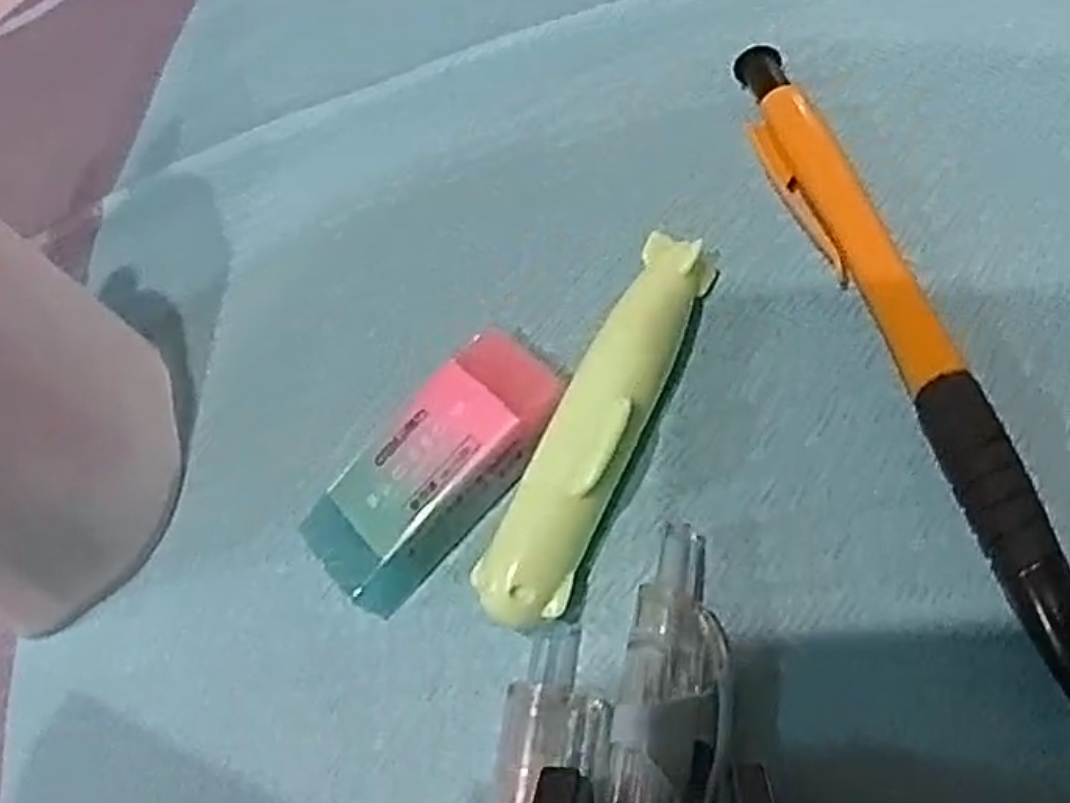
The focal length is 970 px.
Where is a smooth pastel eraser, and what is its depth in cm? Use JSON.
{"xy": [470, 428], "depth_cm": 14.8}
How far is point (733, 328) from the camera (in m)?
0.154
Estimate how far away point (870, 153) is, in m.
0.159
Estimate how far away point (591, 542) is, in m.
0.147
